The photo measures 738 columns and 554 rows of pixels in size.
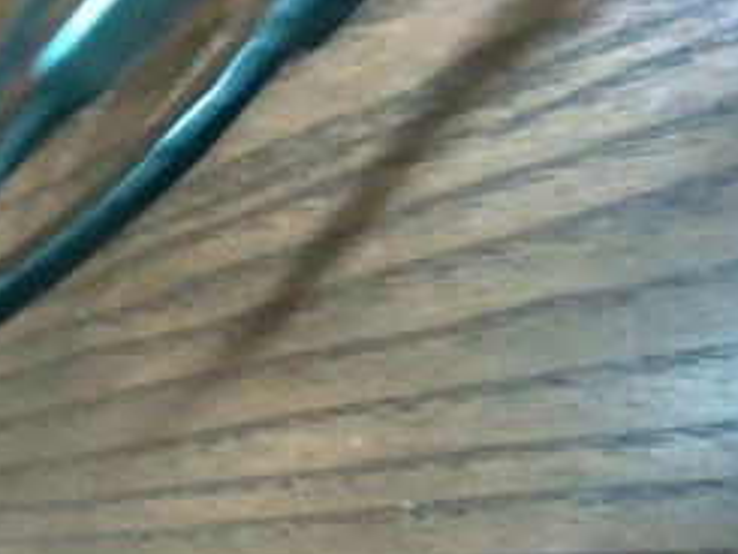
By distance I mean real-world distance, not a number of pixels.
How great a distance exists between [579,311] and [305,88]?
0.04 metres

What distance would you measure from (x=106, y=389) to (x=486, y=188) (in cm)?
6.6

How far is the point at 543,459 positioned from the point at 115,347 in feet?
0.22

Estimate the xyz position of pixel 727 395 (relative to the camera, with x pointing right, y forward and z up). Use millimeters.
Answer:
(35, 104, -12)

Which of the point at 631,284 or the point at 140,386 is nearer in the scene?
the point at 631,284

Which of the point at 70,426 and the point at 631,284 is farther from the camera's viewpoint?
the point at 70,426

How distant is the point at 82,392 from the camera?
5.80 inches

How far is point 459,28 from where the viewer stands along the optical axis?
4.65 inches

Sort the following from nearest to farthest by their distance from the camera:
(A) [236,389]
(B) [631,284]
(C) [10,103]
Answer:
(B) [631,284]
(A) [236,389]
(C) [10,103]

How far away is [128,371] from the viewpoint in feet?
0.47

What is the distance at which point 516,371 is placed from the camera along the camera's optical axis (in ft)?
0.38

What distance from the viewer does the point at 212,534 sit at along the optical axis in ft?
0.44

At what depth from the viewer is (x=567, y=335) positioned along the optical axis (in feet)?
0.37

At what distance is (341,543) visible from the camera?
0.12 meters

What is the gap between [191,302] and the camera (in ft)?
0.45

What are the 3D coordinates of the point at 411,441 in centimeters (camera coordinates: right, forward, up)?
(0.5, 12.1, -2.0)

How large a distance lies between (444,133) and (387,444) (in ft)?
0.12

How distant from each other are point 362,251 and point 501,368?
0.02 m

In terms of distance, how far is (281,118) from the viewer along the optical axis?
0.13 m

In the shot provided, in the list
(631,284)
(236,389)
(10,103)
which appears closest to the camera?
(631,284)

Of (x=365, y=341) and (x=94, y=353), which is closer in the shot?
(x=365, y=341)

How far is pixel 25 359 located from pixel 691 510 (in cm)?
10.2

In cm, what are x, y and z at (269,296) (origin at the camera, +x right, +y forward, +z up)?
(-1.4, 13.0, -0.3)
